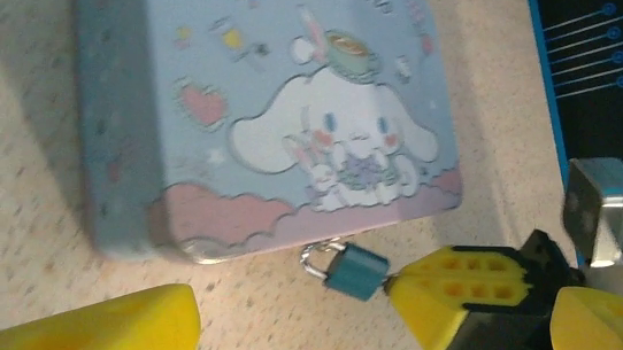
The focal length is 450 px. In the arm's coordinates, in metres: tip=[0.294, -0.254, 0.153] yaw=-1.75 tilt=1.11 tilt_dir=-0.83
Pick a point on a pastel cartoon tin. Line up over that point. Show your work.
Pastel cartoon tin: pixel (263, 88)
Where the gripper would land: (106, 298)
Offset right in the picture ≈ 0.012 m
Offset up in the picture ≈ 0.074 m
Picture right, in the arm's axes = (cos(yaw), sin(yaw)) = (cos(-1.75), sin(-1.75)) = (-0.178, -0.984)
Picture up, in the arm's axes = (-sin(yaw), cos(yaw)) = (0.984, -0.178)
Move = offset right × picture right + offset up × picture up = 0.012 × (-0.178, -0.984) + 0.074 × (0.984, -0.178) = (0.071, -0.025) m
Target = tip + move = (0.294, -0.254) + (0.071, -0.025) = (0.365, -0.279) m
Length of the move = √(0.071² + (-0.025)²) = 0.075 m
Already lined up (within 0.02 m)? 0.075 ≥ 0.02, so no
